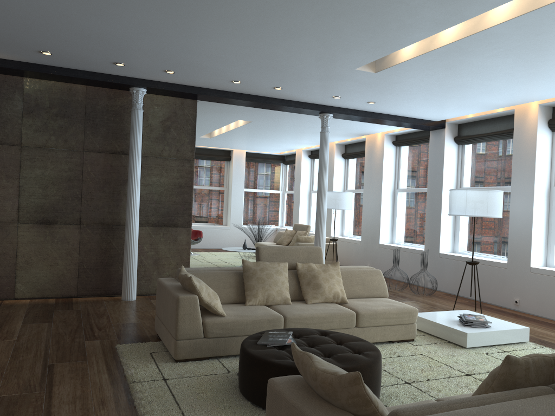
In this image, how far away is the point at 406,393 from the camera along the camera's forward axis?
11.8 feet

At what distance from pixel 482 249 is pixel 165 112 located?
5604mm

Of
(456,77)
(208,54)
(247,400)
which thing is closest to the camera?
(247,400)

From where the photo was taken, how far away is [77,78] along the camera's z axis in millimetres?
6163

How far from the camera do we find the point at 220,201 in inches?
580

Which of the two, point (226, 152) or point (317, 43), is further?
point (226, 152)

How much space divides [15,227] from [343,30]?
4.80 metres

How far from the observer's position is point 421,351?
15.5ft

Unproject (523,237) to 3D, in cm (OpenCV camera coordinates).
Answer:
(358, 43, 699)

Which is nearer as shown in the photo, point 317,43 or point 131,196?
point 317,43

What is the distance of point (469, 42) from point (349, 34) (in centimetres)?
113

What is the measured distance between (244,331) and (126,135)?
12.3ft

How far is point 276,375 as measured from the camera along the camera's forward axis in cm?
314

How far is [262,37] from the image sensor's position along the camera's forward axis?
4.63 metres

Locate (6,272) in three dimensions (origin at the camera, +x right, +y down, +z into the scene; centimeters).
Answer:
(-350, 84, 622)

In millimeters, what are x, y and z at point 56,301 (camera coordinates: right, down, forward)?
(-2898, 1224, 6292)

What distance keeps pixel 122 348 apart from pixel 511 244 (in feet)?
18.7

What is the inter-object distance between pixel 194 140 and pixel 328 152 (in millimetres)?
2134

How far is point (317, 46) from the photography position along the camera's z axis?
482 centimetres

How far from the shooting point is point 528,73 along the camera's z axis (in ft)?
17.7

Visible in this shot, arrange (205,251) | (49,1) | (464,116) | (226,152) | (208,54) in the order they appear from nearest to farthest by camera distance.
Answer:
(49,1), (208,54), (464,116), (205,251), (226,152)

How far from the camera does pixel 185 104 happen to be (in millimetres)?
7096

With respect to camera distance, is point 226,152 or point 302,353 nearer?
point 302,353
